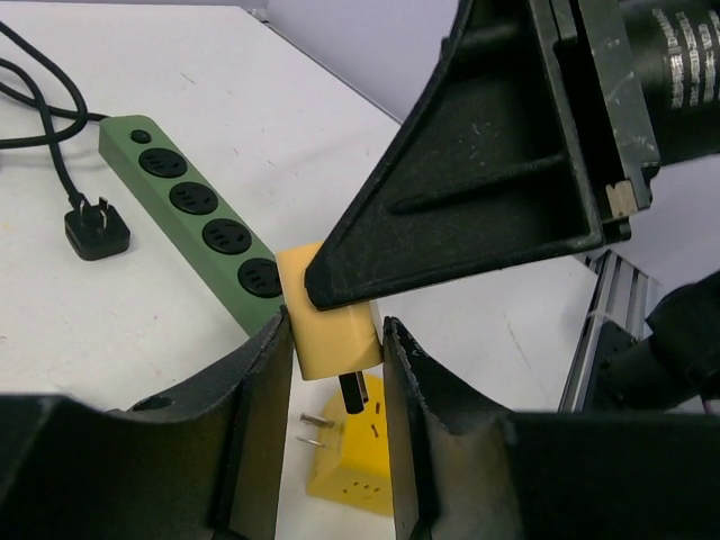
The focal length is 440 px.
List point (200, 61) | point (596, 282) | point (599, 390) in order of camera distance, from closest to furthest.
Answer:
1. point (599, 390)
2. point (200, 61)
3. point (596, 282)

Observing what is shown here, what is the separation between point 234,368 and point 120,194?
12.64 inches

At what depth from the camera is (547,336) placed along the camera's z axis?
1.514 ft

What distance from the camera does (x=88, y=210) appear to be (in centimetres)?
30.6

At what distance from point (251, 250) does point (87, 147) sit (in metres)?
0.18

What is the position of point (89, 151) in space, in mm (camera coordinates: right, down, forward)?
(-230, -104, 373)

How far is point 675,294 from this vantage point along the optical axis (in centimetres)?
36.9

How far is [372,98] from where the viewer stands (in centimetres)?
74.8

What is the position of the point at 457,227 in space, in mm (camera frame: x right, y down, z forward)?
(28, -13, 124)

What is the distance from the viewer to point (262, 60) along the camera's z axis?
0.62 meters

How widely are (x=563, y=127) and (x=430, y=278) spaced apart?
51mm

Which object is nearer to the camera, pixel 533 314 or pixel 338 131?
pixel 533 314

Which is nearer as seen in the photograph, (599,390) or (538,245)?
(538,245)

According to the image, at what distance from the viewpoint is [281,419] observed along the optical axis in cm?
12.1

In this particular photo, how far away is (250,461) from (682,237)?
2.309ft

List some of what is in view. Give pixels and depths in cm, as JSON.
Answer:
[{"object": "green power strip", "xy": [191, 204], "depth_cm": 33.8}]

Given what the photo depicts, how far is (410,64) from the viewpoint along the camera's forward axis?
0.69 m

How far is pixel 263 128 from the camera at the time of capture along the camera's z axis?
505mm
